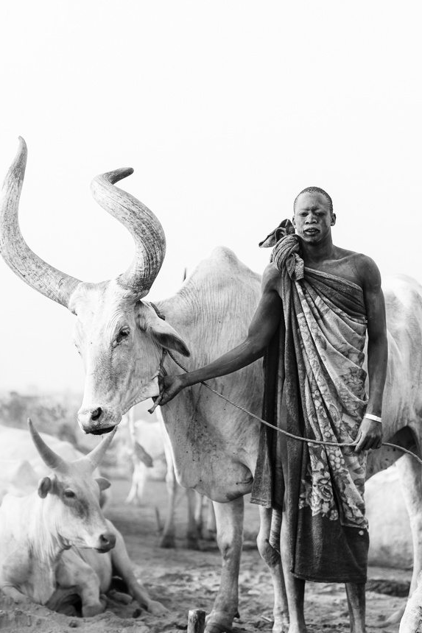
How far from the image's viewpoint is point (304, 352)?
4.28 metres

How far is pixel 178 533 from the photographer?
335 inches

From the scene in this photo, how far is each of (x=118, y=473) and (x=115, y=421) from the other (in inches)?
379

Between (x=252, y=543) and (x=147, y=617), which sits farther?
(x=252, y=543)

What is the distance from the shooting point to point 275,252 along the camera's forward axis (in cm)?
424

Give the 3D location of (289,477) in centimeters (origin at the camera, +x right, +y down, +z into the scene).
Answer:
(37, 76, 426)

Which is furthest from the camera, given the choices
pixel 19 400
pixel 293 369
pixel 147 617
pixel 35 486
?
pixel 19 400

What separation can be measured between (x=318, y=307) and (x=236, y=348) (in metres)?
0.44

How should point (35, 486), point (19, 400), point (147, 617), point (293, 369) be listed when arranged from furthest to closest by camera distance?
point (19, 400) → point (35, 486) → point (147, 617) → point (293, 369)

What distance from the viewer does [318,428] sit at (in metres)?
4.22

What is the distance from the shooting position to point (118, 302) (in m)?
4.27

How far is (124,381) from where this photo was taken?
4.18 meters

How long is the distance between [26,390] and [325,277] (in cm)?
1070

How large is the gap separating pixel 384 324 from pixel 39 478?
3.64m

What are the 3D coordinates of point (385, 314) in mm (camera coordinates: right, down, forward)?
(873, -9, 4513)

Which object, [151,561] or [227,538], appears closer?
[227,538]

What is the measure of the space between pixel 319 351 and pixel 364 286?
0.37 m

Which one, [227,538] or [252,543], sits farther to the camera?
[252,543]

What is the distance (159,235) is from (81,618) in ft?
7.52

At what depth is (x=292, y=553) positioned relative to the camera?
4.21 m

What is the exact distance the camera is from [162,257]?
14.2 ft

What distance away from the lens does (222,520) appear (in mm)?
5039

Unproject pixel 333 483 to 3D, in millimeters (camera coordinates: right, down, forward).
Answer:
(572, 784, 4203)
